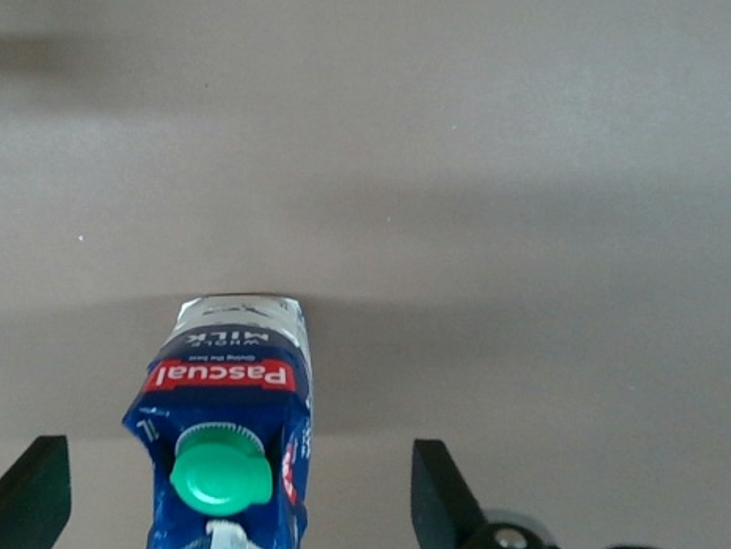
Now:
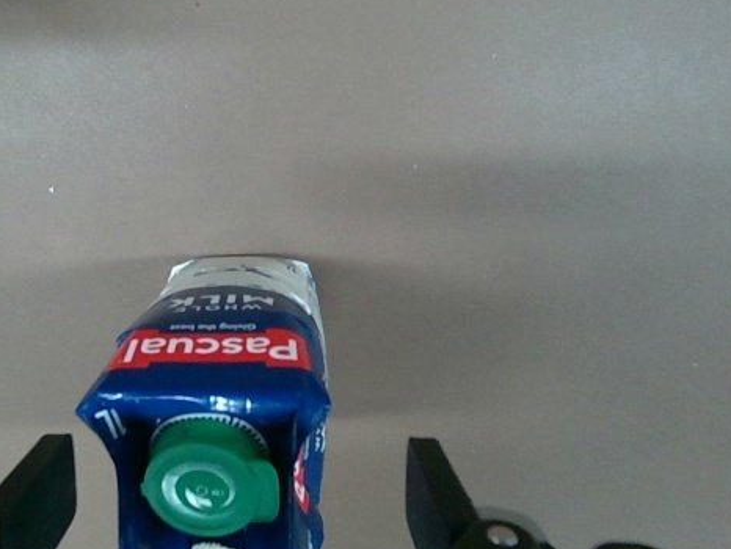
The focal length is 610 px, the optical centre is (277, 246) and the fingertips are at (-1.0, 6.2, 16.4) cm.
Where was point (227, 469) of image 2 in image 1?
[232, 465]
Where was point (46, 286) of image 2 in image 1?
[74, 319]
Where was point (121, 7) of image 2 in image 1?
[142, 87]
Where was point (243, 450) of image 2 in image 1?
[246, 450]
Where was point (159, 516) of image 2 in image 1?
[183, 500]
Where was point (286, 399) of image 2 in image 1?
[277, 412]
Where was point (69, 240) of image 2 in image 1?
[94, 281]
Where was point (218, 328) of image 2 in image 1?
[226, 359]
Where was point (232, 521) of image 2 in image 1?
[237, 503]
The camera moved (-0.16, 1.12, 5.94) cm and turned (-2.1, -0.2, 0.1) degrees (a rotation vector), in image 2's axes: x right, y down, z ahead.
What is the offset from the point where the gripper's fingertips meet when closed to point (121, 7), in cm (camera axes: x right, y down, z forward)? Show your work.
Match in image 1: (142, 87)
Lens distortion: small
Corrected for the turn = (142, 87) rotated by (2.1, 0.2, -0.1) degrees = (143, 63)
Parallax in y = 63 - 7 = 56 px
Pixels from centre = 63 - 246 = -183 px
Depth = (focal length × move down - pixels from centre × move ahead) / parallax = (610 × 1.12 - (-183) × 5.94) / 56 = (683.2 - (-1087.02)) / 56 = 1770.22 / 56 = 31.6 cm
Right of the camera ≈ -8.2 cm
Down from the camera ≈ -12.5 cm
From the fingertips = (right, down, depth) - fingertips = (-8.2, -12.5, 31.6) - (-1.0, 6.2, 16.4) = (-7.2, -18.7, 15.2) cm
If I closed now, would that point be between the fingertips? no
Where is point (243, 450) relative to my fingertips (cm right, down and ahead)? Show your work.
Match in image 1: (246, 450)
Lens distortion: small
Corrected for the turn = (246, 450) rotated by (2.1, 0.2, -0.1) degrees = (249, 425)
Parallax in y = 425 - 450 = -25 px
Pixels from centre = 425 - 246 = 179 px
Depth = (focal length × move down - pixels from centre × move ahead) / parallax = (610 × 1.12 - 179 × 5.94) / (-25) = (683.2 - 1063.26) / (-25) = -380.06 / (-25) = 15.2 cm
Right of the camera = (x - centre x) × depth / focal length = (243 - 277) × 15.2 / 610 = -0.8 cm
Down from the camera = (y - centre y) × depth / focal length = (450 - 246) × 15.2 / 610 = 5.1 cm
From the fingertips = (right, down, depth) - fingertips = (-0.8, 5.1, 15.2) - (-1.0, 6.2, 16.4) = (0.2, -1.1, -1.2) cm
If I closed now, would that point be between the fingertips? maybe
